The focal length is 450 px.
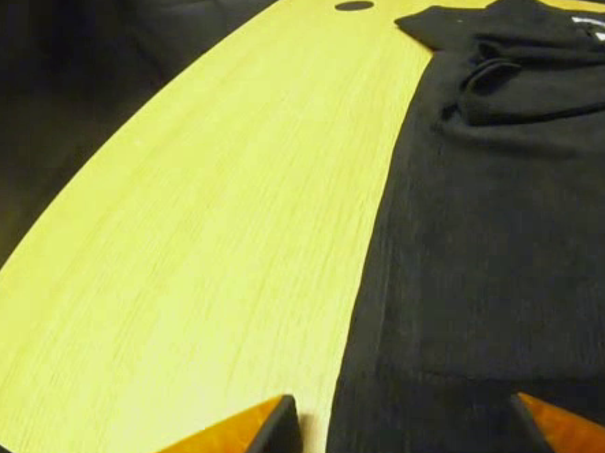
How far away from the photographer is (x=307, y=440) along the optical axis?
13.4 centimetres

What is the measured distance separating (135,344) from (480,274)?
153mm

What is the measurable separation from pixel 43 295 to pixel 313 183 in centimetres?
16.9

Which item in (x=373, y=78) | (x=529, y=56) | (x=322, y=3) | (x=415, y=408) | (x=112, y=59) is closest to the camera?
(x=415, y=408)

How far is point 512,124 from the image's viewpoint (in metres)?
0.244

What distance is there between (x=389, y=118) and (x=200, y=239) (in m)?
0.152

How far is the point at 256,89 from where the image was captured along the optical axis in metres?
0.341

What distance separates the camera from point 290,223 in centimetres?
21.3

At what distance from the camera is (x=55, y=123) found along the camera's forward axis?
0.610 metres

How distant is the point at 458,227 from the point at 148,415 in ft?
0.538

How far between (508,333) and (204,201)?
173 millimetres

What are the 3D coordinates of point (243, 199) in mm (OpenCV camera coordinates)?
(-32, -16, 233)

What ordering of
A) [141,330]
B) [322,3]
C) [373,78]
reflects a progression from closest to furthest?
[141,330] < [373,78] < [322,3]

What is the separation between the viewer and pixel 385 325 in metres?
0.159

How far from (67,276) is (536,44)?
0.370 metres

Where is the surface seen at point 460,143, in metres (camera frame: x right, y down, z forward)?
(0.091, -0.055, 0.235)

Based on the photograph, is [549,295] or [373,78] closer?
[549,295]

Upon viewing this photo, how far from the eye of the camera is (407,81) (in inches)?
12.35

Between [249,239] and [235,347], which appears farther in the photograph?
[249,239]

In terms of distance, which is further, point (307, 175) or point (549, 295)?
point (307, 175)

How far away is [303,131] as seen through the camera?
0.276 meters

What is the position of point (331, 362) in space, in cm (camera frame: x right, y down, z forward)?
(0.9, 5.7, 15.4)

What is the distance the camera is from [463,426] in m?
0.122
